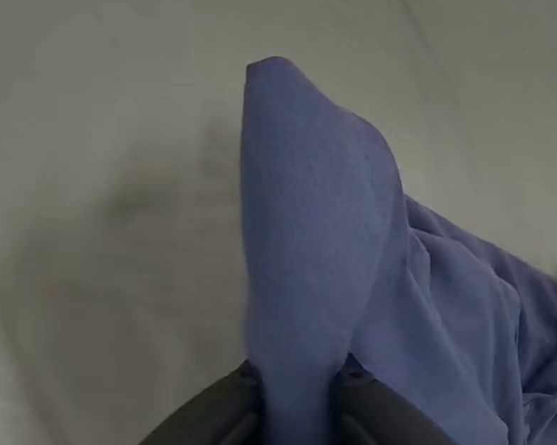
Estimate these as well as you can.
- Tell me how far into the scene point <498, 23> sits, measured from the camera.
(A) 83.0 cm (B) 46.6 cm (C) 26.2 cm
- B
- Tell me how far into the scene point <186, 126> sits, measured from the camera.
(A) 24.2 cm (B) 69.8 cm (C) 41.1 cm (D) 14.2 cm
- A
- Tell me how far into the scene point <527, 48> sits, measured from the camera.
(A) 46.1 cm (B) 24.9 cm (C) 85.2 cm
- A
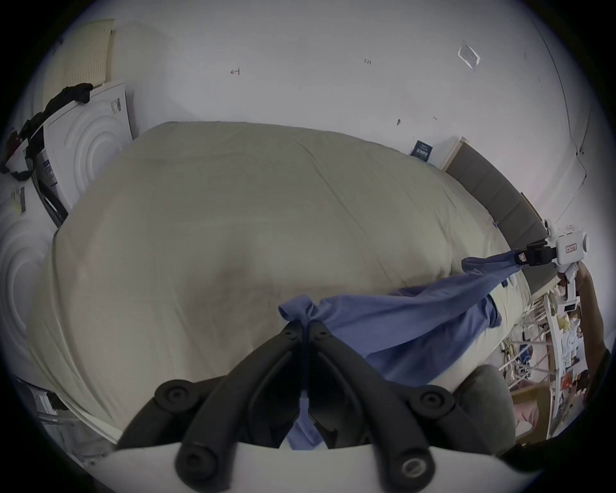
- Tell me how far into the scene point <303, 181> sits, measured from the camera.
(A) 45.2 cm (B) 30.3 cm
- A
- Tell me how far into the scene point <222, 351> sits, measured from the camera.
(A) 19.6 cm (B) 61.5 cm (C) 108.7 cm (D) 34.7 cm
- A
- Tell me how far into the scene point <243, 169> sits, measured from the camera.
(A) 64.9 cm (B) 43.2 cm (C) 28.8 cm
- B
